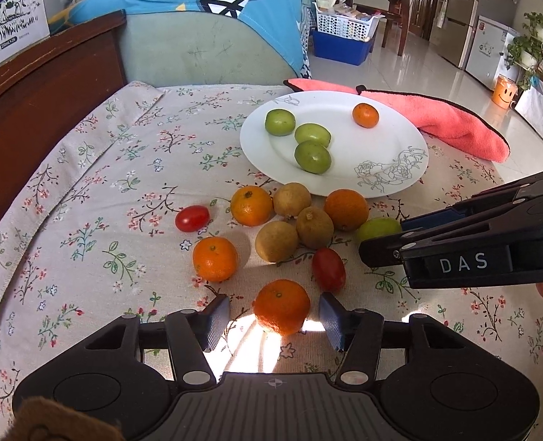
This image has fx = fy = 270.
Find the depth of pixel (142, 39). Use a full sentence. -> The depth of pixel (142, 39) is 35.1 cm.
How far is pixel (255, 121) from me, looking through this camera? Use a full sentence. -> Along the camera's viewing axis, pixel (255, 121) is 29.5 cm out.
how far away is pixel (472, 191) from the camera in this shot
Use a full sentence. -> In this image, the depth of pixel (472, 191) is roughly 24.7 cm.
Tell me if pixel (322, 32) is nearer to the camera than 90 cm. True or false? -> False.
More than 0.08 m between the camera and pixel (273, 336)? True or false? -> True.
